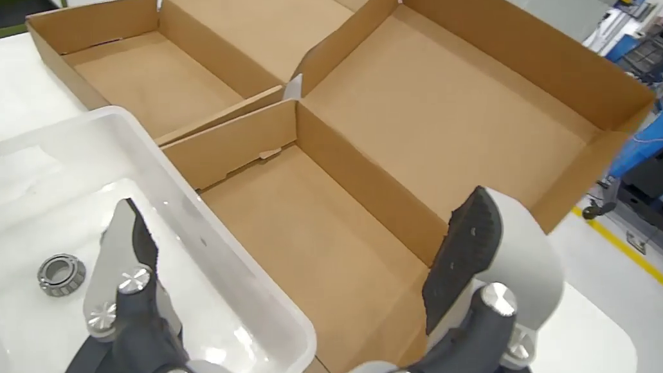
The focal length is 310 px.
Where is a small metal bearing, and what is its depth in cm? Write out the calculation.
Location: (60, 274)
Edge pixels: (61, 254), (61, 296)
Apparent size = 296 - 254 = 42 px
Actual size: about 3.8 cm
Depth = focal length * actual size / apparent size = 310 * 3.8 / 42 = 28.0 cm
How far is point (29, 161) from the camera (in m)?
0.275
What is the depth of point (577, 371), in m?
0.337
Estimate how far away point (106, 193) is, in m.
0.350
